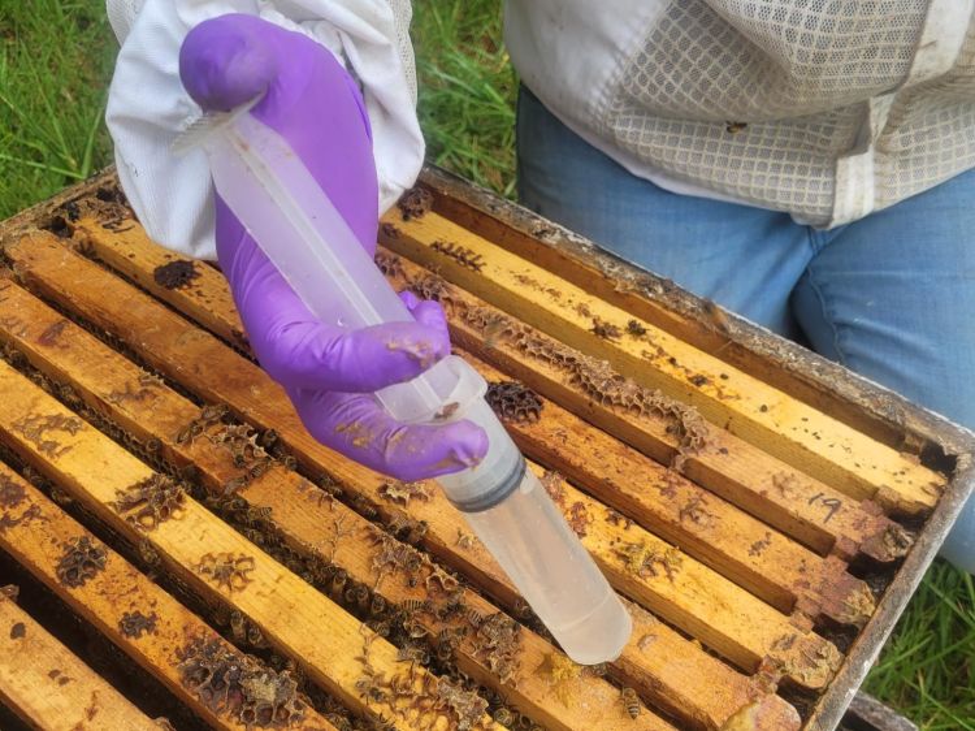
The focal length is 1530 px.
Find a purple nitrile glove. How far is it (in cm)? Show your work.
Pixel: (273, 303)
Opposite edges: (242, 14), (402, 479)
Size in pixels = √((402 − 242)² + (479 − 14)²) = 492 px
Actual size ≈ 19.2 cm
Distance from the camera = focal length × actual size / size in pixels = 1530 × 19.2 / 492 = 59.7 cm
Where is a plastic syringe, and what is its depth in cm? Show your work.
Pixel: (421, 398)
Opposite edges: (215, 117), (616, 656)
Size in pixels = √((616 − 215)² + (656 − 117)²) = 672 px
Actual size ≈ 24.7 cm
Distance from the camera = focal length × actual size / size in pixels = 1530 × 24.7 / 672 = 56.2 cm
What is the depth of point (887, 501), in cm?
69.7
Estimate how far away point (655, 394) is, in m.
0.729
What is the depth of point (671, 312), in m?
0.766
